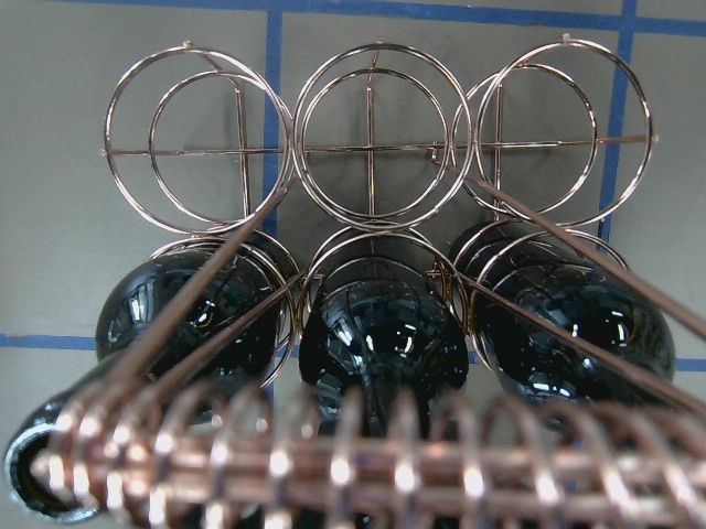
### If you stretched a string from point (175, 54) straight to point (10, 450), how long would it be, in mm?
Close to 287 mm.

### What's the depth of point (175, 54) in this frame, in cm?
Around 33.4 cm.

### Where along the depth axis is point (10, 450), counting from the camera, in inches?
4.5 in from the camera.

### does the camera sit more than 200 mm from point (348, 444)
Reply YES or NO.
NO

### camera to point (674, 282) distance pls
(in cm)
36.9 cm.

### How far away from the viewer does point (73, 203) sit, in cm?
Estimated at 35.0 cm.

